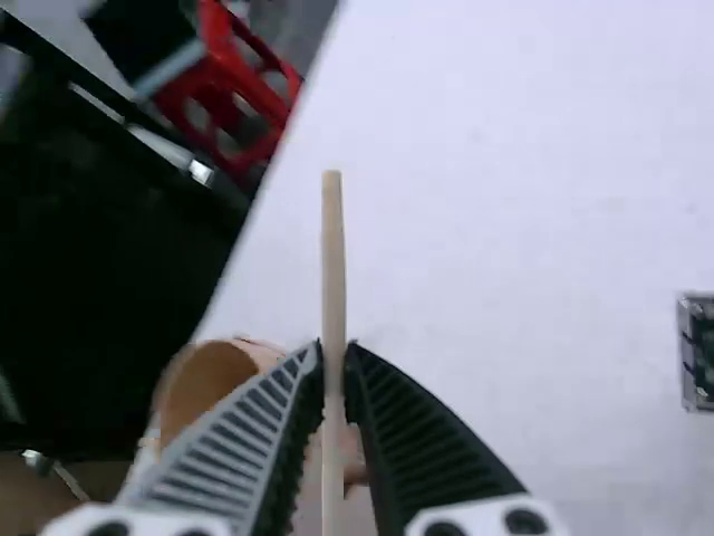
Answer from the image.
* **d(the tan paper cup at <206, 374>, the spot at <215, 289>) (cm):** 62.4
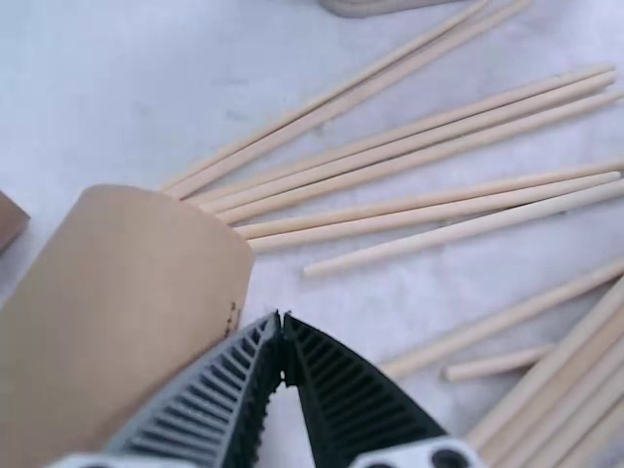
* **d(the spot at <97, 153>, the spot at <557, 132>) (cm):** 19.8
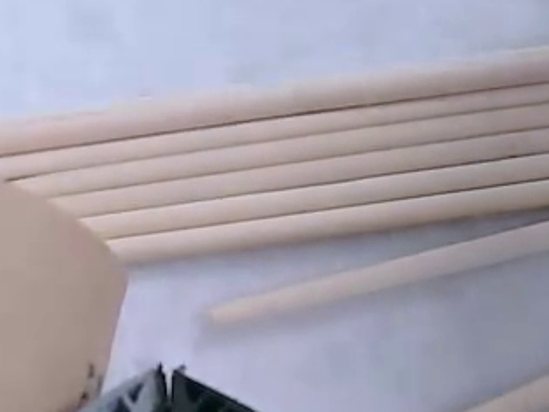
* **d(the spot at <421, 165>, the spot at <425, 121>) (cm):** 1.1
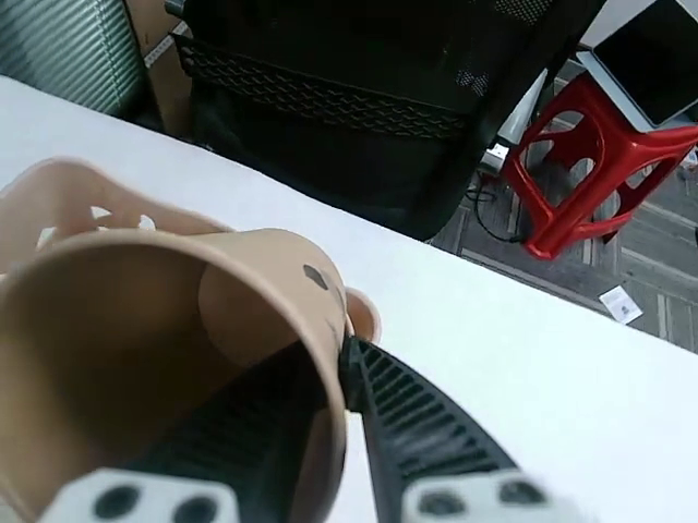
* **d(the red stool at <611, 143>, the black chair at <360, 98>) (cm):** 71.2
